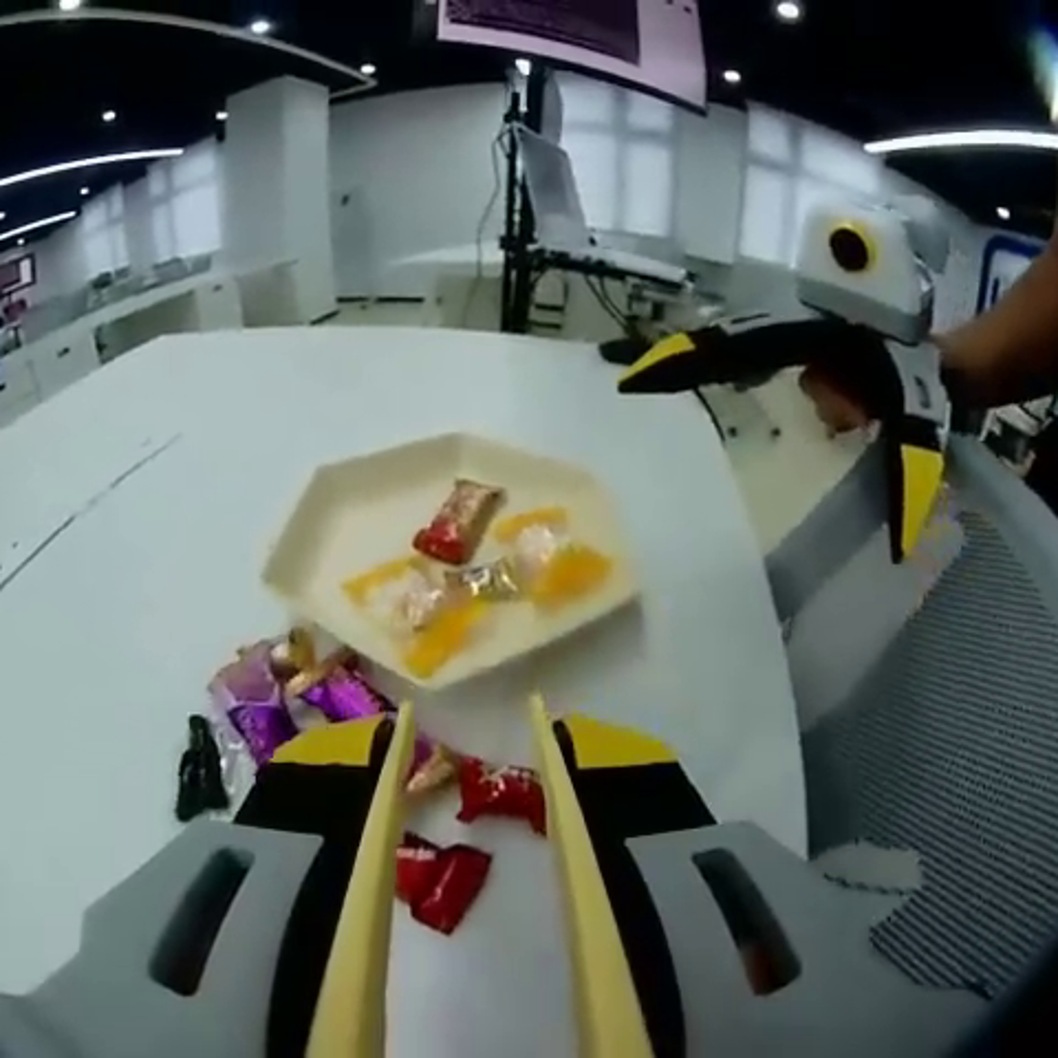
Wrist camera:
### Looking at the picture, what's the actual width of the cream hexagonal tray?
20.1 cm

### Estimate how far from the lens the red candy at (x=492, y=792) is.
16.2 cm

